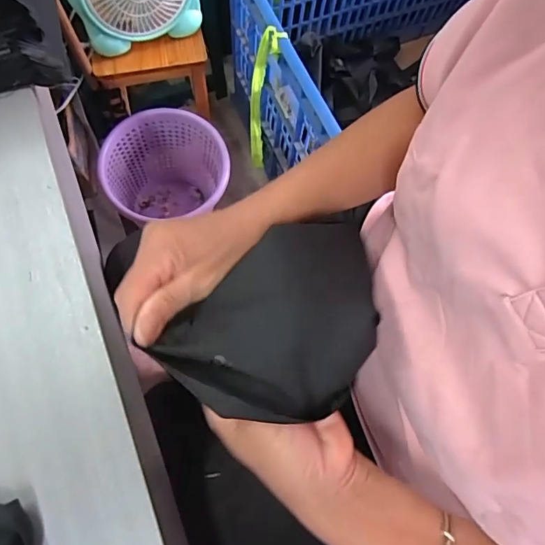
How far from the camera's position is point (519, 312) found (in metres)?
0.239

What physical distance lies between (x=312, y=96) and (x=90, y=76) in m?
0.432

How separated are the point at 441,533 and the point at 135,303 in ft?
0.787

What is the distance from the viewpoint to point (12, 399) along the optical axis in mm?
387

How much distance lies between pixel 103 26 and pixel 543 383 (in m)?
0.869

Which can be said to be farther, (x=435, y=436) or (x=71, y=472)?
(x=71, y=472)

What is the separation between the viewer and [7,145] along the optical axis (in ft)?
1.505

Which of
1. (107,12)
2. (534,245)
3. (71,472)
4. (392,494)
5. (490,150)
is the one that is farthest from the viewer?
(107,12)

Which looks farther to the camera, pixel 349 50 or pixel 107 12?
pixel 349 50

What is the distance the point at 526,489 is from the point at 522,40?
21.4 cm

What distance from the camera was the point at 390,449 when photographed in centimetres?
40.8

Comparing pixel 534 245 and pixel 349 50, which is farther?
pixel 349 50

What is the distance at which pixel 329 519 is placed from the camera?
0.297m

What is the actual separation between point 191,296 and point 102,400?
0.515 feet

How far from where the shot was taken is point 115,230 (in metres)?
0.993

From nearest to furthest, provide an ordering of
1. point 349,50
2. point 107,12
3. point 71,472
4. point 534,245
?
point 534,245 < point 71,472 < point 107,12 < point 349,50

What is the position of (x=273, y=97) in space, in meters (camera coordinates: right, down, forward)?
(-0.002, -0.397, 1.025)

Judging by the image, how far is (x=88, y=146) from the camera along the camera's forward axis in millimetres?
1015

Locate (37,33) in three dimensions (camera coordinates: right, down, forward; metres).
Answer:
(-0.237, -0.241, 0.435)

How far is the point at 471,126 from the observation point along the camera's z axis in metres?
0.257

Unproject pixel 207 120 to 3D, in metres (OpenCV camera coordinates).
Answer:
(-0.146, -0.335, 0.989)

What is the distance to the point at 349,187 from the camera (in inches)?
15.68
